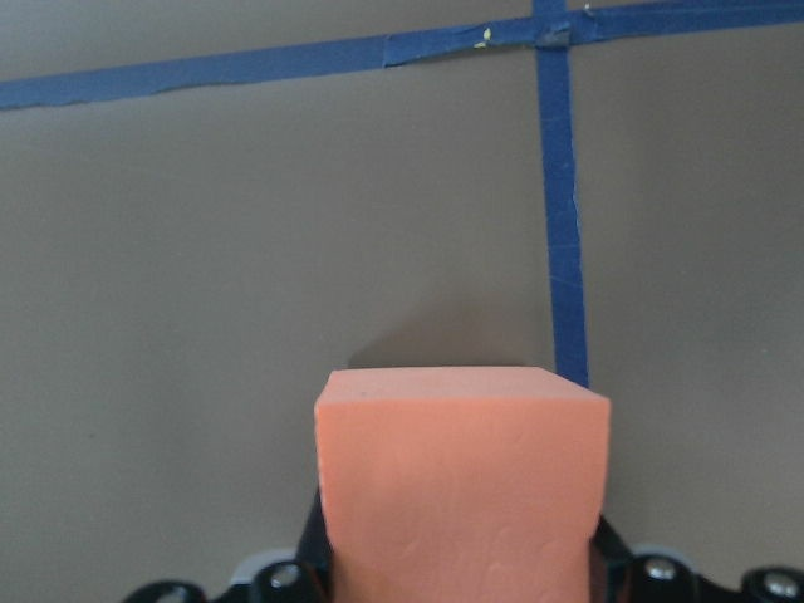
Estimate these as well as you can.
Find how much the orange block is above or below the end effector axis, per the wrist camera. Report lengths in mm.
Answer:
27 up
